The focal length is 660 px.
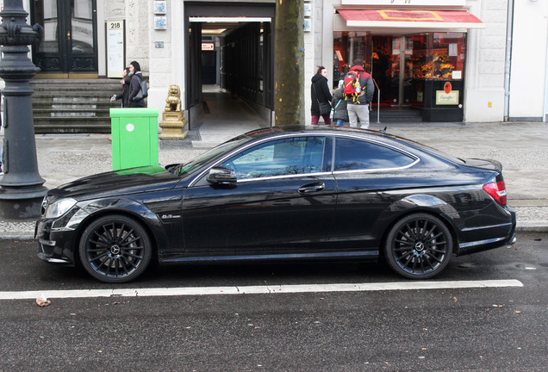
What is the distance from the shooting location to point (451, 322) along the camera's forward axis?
523cm

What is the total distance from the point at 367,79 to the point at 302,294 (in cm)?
790

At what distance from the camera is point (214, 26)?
2775 centimetres

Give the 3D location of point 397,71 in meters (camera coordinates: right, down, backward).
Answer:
(4.09, -3.78, -21.80)

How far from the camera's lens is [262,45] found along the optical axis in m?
21.2

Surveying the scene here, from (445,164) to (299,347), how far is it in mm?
2643

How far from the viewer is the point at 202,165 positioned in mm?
6285

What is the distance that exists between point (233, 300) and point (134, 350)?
4.15ft

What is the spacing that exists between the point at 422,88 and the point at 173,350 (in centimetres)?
1780

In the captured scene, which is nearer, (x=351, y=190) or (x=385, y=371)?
(x=385, y=371)

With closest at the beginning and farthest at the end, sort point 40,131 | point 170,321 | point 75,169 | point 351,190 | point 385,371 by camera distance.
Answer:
point 385,371 < point 170,321 < point 351,190 < point 75,169 < point 40,131

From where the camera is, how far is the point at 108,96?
18.7 metres

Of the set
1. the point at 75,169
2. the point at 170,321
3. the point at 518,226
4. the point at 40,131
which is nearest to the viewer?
the point at 170,321

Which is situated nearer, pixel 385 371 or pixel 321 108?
pixel 385 371

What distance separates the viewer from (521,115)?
21094 millimetres

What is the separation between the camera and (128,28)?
1950cm

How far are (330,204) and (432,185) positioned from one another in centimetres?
100

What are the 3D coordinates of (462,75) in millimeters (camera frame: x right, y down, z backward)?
(5898, -3469, -20641)

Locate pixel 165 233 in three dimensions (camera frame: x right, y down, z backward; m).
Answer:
(-1.00, 0.44, -6.02)

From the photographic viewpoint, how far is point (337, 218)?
6.14 m

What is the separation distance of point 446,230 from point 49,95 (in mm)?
14760

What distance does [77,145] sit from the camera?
15.2 m
